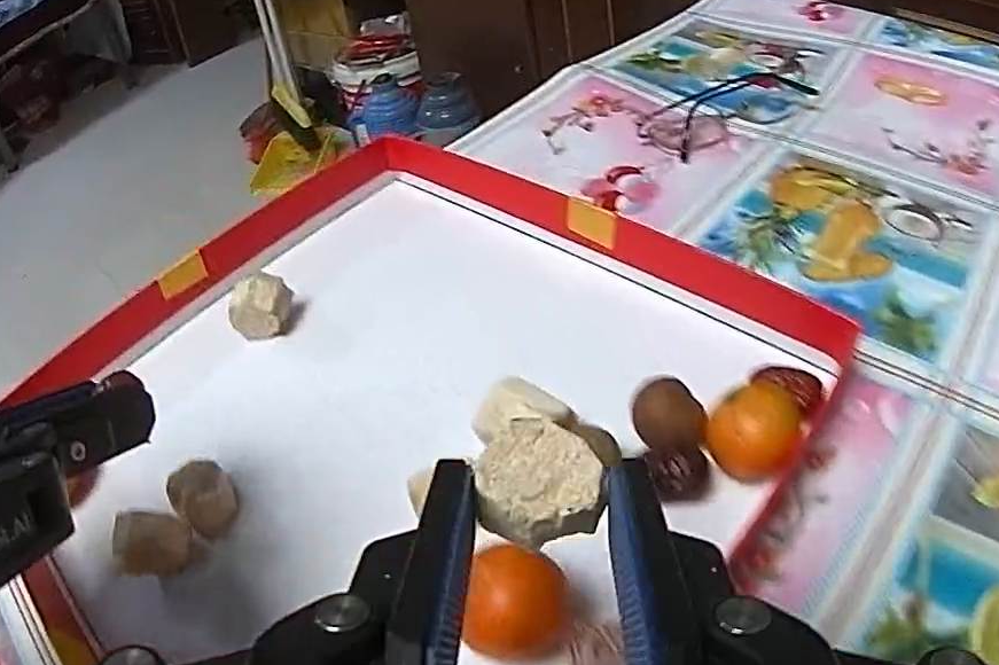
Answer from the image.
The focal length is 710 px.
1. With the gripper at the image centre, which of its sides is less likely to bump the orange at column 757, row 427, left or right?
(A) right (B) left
(B) left
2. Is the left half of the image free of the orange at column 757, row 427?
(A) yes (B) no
(A) yes
